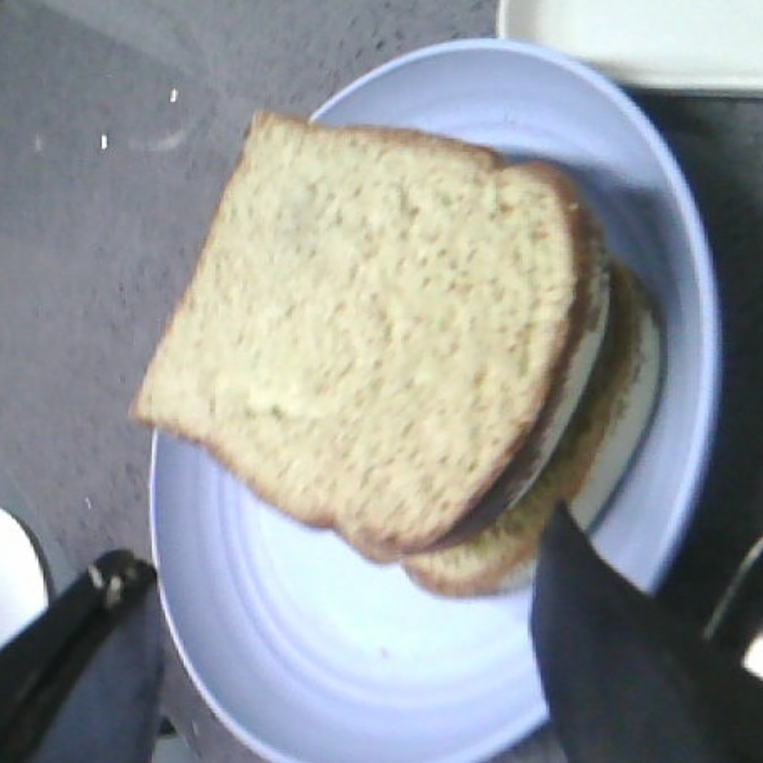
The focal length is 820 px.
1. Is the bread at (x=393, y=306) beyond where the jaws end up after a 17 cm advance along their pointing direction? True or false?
False
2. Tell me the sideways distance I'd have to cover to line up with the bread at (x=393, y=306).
Just about 1.4 cm right.
